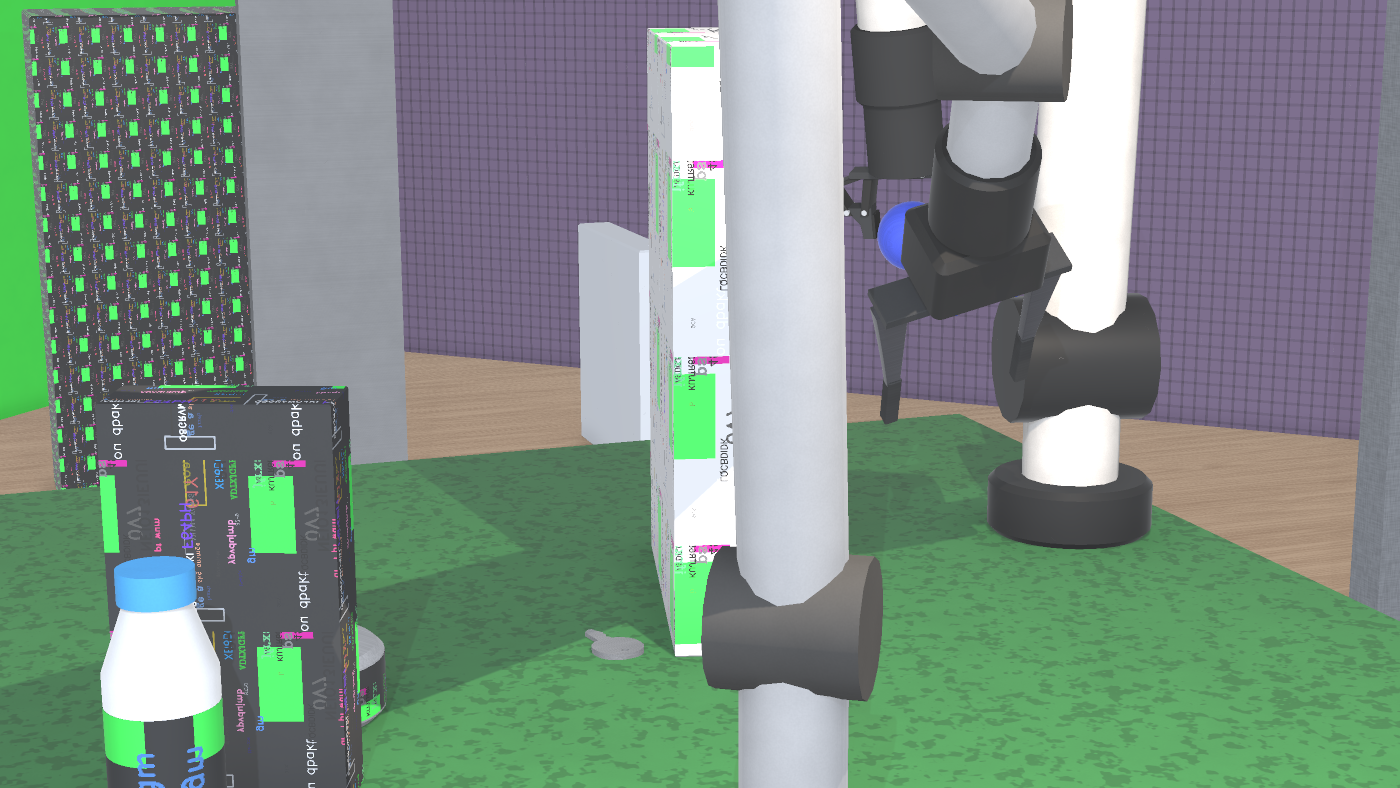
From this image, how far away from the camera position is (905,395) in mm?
4661

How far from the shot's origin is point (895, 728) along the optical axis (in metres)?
1.00

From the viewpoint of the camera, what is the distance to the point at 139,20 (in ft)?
11.56

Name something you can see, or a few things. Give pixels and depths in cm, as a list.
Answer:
- key (614, 646): 111.0 cm
- box (252, 557): 88.3 cm

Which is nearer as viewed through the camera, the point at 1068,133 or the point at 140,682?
the point at 140,682

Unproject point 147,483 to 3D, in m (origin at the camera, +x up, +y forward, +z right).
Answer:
(-0.037, 0.877, -0.228)

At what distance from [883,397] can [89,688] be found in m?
0.44

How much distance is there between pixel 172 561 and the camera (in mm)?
817

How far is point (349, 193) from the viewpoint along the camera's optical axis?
3.23 metres

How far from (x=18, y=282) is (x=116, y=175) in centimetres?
105.4

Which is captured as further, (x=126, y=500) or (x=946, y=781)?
(x=946, y=781)

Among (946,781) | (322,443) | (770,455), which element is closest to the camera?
(770,455)

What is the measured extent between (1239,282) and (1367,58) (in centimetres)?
50.6

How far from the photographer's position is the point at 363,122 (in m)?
3.21

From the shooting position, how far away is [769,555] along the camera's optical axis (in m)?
0.75

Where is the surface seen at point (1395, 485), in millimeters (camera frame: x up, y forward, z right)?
(-103, 2390, 783)

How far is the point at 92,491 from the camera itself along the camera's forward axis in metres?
1.44

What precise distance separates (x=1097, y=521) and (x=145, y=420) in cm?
62.9
